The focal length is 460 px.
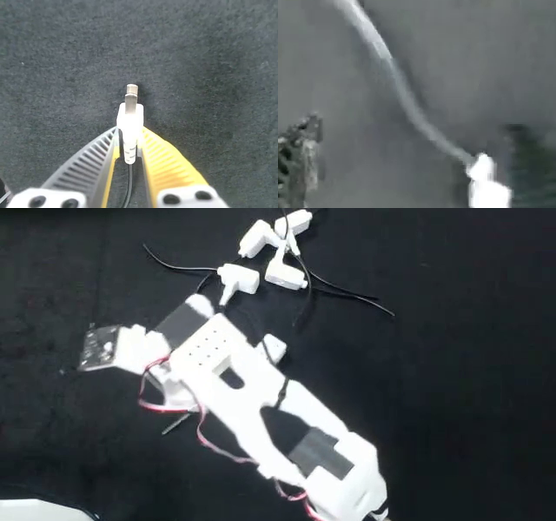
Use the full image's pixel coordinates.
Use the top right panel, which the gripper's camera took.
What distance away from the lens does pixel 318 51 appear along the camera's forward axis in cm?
18.6

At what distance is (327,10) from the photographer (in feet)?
0.58

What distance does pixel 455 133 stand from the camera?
0.707 ft

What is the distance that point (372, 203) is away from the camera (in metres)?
0.23

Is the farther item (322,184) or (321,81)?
(322,184)

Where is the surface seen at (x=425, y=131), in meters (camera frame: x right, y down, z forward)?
(0.004, 0.012, 0.213)

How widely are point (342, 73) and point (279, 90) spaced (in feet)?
0.09

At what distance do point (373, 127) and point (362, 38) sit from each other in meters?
0.04

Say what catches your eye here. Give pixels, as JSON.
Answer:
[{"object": "wire", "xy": [345, 3]}]

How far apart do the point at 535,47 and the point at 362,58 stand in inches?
2.81

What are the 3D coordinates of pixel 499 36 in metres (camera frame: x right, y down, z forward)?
(0.033, -0.028, 0.195)

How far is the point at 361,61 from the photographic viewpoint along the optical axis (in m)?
0.19

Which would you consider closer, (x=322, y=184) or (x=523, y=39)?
(x=523, y=39)

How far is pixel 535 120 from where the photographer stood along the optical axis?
0.714ft

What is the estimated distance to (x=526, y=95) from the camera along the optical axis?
211 mm

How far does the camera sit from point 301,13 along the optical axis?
17.7cm
